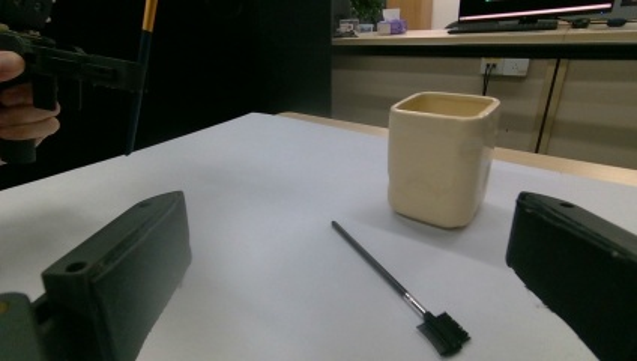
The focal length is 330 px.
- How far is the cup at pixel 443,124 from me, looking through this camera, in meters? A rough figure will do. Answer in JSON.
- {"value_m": 0.26}
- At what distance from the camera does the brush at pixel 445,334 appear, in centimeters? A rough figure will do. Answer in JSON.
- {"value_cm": 21}
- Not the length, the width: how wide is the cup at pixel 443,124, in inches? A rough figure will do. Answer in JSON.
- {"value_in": 4}
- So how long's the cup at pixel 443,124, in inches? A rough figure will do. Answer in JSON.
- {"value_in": 5}
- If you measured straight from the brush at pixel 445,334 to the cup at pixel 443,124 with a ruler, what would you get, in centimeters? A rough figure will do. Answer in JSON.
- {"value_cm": 16}
